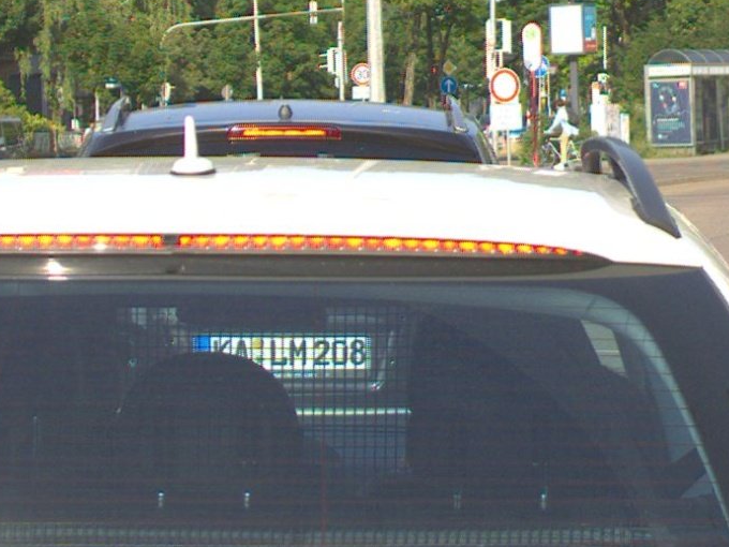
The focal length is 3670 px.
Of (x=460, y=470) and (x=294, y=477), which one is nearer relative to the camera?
(x=460, y=470)

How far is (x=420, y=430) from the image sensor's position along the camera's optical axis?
3.74m

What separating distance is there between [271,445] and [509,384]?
0.27 meters

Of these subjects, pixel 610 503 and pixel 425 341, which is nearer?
pixel 610 503

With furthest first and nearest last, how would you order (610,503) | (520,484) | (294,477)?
(294,477) → (520,484) → (610,503)

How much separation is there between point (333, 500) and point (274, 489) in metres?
0.13

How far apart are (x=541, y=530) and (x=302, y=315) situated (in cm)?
34

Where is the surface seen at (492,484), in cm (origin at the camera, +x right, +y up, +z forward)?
(12, -20, 351)

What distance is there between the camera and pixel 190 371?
3.66 meters

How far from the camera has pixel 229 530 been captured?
3.42 metres

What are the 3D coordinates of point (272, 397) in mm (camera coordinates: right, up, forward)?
(-88, -118, 3537)

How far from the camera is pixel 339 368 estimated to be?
141 inches

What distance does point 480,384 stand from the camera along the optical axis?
3.48 metres

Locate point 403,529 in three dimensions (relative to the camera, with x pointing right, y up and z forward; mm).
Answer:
(37, -243, 3514)

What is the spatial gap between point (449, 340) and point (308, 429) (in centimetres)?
17

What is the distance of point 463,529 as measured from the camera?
11.4 feet

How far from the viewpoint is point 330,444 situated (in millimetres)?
3724

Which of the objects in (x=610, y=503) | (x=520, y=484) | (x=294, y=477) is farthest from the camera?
(x=294, y=477)

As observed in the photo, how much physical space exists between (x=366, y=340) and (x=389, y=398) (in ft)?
0.25

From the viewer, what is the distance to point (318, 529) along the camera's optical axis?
135 inches

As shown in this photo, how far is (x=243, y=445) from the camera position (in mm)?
3711

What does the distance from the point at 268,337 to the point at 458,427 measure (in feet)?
0.71

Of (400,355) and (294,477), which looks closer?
(400,355)
